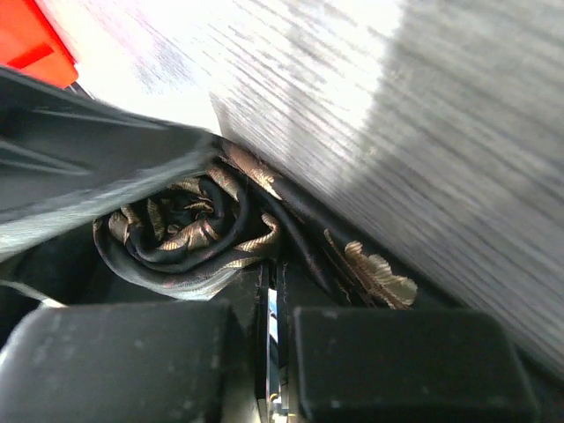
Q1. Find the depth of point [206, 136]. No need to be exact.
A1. 11 centimeters

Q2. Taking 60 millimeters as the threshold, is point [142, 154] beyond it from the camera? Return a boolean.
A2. true

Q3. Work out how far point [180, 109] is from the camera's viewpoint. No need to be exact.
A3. 15 centimeters

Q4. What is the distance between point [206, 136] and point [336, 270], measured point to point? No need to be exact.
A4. 6 centimeters

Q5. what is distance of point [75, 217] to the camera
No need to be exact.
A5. 10 centimeters

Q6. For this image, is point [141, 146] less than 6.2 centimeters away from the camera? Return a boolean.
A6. false

